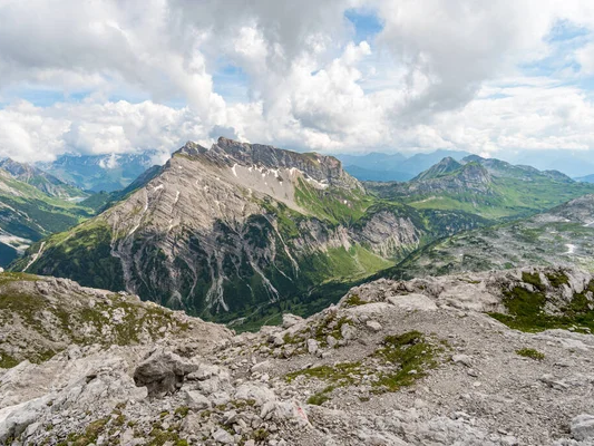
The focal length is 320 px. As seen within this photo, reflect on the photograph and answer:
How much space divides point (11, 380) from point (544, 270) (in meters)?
106

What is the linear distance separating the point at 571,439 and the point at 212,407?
2231 centimetres

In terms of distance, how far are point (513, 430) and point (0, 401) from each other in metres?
62.1

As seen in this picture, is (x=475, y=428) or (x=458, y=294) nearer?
(x=475, y=428)

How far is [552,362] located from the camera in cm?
3222

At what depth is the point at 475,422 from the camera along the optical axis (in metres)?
22.3

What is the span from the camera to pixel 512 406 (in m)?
24.1

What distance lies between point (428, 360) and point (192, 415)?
79.4 ft

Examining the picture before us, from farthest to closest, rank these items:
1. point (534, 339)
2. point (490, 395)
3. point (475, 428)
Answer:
1. point (534, 339)
2. point (490, 395)
3. point (475, 428)

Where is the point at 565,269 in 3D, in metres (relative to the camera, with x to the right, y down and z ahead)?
(61.66, 10.83, 74.31)

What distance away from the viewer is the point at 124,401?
24.0 metres

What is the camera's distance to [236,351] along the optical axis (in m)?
47.9

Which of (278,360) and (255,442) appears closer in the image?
(255,442)

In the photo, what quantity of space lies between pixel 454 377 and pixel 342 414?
533 inches

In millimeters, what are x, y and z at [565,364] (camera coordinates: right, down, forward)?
(26213, 13866, 31567)

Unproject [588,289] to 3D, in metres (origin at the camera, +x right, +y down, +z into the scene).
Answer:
(62.33, 14.36, 69.19)

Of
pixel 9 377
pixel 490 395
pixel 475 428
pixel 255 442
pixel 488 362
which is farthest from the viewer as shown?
pixel 9 377

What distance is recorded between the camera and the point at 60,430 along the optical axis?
2069cm

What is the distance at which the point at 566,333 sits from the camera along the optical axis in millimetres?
44157

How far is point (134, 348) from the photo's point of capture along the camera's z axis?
7310 cm

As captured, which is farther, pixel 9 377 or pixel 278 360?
pixel 9 377

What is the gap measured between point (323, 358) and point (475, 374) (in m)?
17.1

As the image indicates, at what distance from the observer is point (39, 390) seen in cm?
5098
